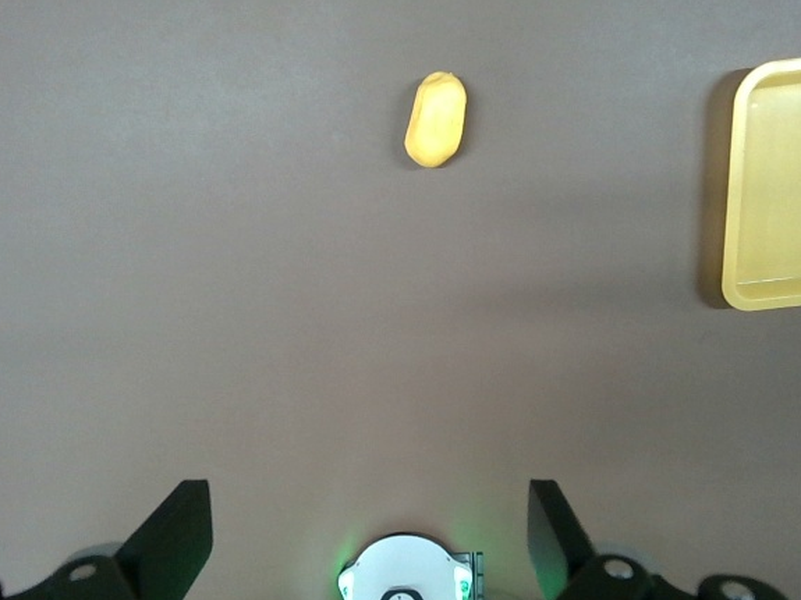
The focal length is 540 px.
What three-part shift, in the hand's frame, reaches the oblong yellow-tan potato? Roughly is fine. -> Right by 38 mm; up by 204 mm; forward by 388 mm.
